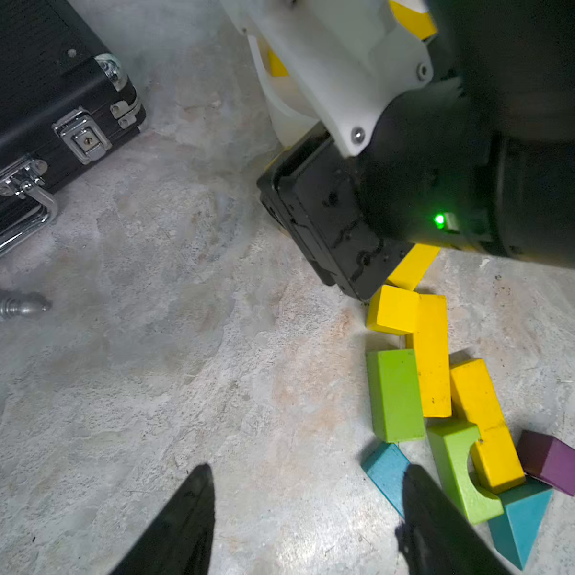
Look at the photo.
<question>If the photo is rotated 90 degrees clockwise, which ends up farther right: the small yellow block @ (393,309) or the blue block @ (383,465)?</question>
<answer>the small yellow block</answer>
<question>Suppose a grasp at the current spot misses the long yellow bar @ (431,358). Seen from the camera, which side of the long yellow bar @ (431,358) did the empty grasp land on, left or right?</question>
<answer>left</answer>
